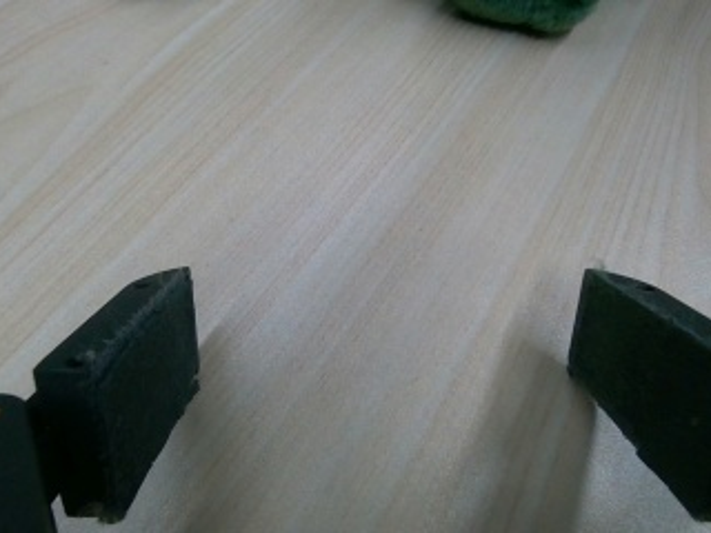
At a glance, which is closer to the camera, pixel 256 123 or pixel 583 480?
pixel 583 480

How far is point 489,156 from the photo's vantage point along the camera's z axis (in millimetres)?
132

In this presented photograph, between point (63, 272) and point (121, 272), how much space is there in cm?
1.4

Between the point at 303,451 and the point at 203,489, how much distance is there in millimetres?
20

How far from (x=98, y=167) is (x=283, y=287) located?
2.47 inches

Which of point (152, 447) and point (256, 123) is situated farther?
point (256, 123)

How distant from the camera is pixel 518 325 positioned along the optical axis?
0.109 metres

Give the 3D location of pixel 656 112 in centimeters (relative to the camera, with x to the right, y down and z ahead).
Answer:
(8.8, -4.5, 14.2)

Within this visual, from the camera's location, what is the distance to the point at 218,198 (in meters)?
0.123

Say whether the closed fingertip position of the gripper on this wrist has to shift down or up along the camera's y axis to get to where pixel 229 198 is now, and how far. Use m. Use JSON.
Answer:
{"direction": "up", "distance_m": 0.025}

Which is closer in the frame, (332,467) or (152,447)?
(152,447)

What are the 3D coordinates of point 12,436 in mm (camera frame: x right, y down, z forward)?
(-38, 19, 51)

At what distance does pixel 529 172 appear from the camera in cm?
13.0

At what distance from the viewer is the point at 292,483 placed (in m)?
0.093

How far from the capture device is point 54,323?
10.6 centimetres

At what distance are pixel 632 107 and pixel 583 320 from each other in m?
0.087

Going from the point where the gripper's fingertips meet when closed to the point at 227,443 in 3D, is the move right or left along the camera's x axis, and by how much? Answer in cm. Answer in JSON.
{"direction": "left", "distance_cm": 3.2}

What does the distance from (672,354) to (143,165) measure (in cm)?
12.4

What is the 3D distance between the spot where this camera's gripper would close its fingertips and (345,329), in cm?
1.3

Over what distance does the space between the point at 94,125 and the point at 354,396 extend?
105 millimetres

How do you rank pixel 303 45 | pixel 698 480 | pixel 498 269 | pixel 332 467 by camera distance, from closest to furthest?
pixel 698 480, pixel 332 467, pixel 498 269, pixel 303 45

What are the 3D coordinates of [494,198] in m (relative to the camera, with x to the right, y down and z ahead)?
(0.036, -0.018, 0.126)

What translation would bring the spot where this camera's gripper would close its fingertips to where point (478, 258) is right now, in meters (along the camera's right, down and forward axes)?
(0.023, -0.009, 0.003)

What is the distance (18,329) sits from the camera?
0.105 meters

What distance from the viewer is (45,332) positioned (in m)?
0.105

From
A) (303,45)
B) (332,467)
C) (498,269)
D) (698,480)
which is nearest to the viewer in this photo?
(698,480)

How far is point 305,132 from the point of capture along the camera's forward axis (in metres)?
0.135
